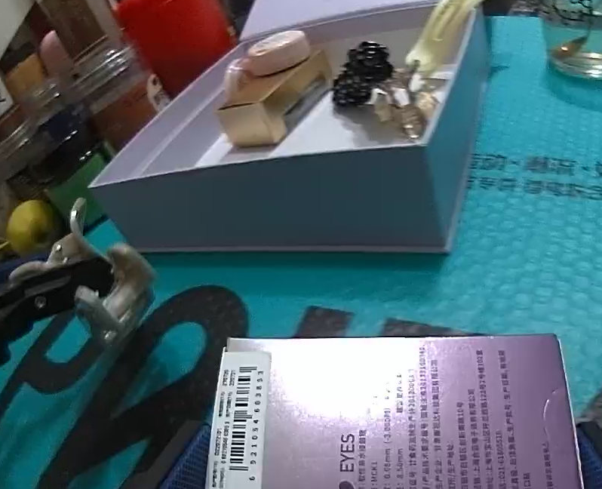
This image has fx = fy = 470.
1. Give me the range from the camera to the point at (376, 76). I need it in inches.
10.7 inches
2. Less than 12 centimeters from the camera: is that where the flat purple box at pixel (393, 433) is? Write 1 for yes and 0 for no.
1
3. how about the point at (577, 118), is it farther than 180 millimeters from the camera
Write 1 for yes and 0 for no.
1
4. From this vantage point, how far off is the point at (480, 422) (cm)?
9.5 centimeters
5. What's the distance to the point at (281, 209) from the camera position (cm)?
22.7 centimeters
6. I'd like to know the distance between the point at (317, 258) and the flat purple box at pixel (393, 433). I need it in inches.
5.6 inches
